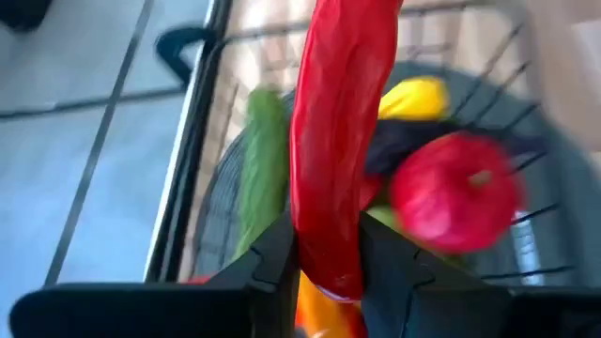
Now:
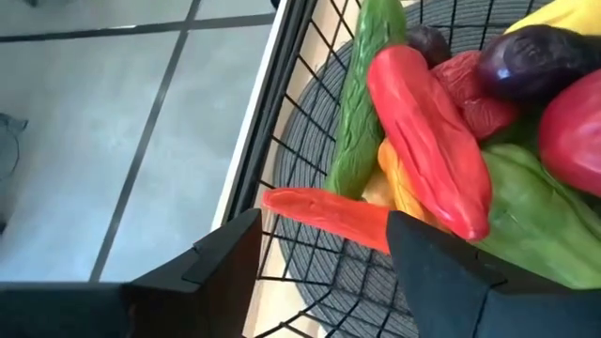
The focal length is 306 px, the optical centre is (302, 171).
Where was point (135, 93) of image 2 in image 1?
[58, 174]
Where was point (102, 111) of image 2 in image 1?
[17, 198]
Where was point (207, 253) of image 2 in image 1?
on the gripper
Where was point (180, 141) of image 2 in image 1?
[113, 219]
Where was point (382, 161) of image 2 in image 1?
hidden
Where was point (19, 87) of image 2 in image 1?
out of view
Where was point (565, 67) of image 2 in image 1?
[400, 148]
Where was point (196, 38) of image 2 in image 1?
[122, 114]
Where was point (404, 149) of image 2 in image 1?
hidden
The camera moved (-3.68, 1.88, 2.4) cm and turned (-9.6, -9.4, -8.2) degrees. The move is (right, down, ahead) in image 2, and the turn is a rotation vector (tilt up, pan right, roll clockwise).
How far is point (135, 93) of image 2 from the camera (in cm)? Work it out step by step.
Match in image 1: (58, 174)
Lens distortion: small
Corrected for the turn = (58, 174) rotated by (9.6, 9.4, 8.2) degrees = (133, 96)
Parallax in y = 96 − 93 = 3 px, too small to triangulate
Depth by eye ≈ 193.4 cm
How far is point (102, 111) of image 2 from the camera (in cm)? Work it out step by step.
Match in image 1: (17, 198)
Lens distortion: small
Corrected for the turn = (17, 198) rotated by (9.6, 9.4, 8.2) degrees = (99, 113)
Parallax in x = 99 − 102 = -3 px, too small to triangulate
Depth by eye ≈ 201.6 cm
